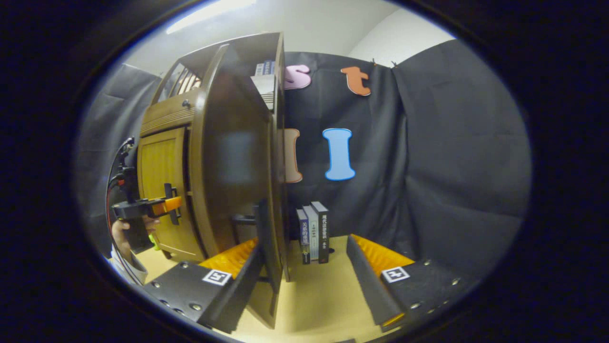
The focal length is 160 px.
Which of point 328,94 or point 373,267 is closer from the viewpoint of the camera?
point 373,267

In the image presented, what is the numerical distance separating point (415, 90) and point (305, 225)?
1064 millimetres

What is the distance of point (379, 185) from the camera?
2.656ft

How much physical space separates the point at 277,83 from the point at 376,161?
2.253 feet

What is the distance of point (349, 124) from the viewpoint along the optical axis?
2.627ft

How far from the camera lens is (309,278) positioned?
1.464 ft

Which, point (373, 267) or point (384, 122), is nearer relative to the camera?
point (373, 267)

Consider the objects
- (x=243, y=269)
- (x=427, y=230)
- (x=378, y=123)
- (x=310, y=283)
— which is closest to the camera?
(x=243, y=269)

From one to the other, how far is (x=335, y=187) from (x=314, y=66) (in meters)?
0.894

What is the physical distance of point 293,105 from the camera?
0.775 metres

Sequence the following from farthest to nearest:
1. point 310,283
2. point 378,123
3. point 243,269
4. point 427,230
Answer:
point 378,123 > point 427,230 > point 310,283 > point 243,269

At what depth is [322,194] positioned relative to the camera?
2.684ft

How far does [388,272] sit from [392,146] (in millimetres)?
894

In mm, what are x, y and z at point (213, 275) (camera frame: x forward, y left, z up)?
(62, 57, -71)

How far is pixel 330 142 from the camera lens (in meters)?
0.804

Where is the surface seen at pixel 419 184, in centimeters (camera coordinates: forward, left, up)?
(68.2, -64.4, -6.0)

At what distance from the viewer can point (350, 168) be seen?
2.669ft

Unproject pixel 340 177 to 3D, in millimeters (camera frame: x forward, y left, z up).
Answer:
(816, -191, -14)

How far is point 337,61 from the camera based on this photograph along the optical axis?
769mm

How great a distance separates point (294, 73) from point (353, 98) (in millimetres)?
406

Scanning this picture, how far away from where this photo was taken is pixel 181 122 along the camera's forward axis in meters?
0.316

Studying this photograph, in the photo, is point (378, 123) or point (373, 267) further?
point (378, 123)

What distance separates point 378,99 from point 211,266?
3.557 ft
